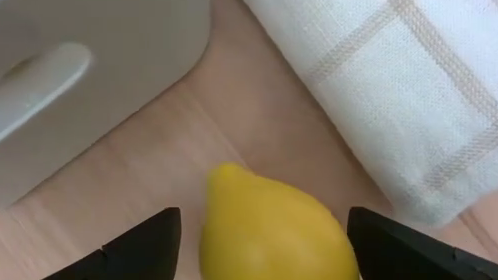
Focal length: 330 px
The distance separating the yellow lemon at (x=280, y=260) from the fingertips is 2.6 centimeters.
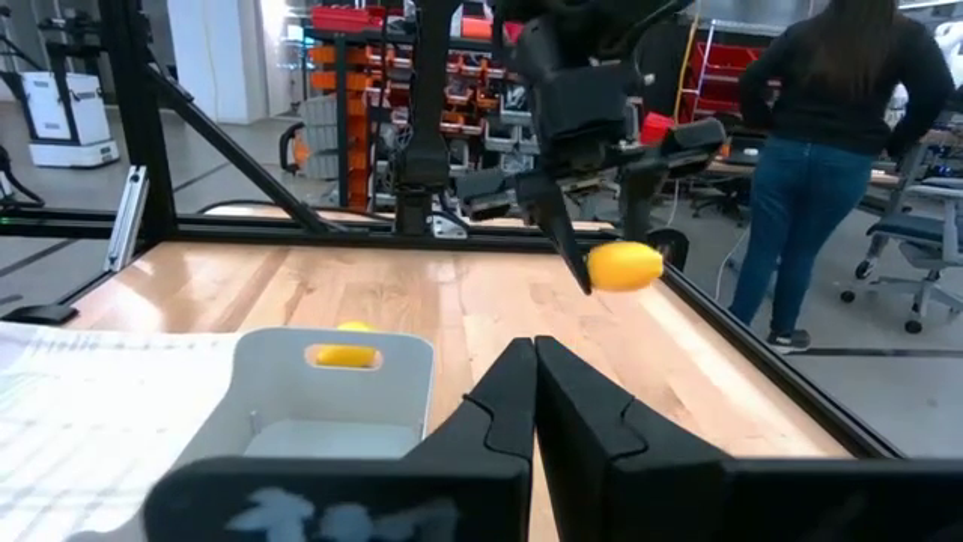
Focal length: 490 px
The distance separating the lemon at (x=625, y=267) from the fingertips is 21.6 centimeters.
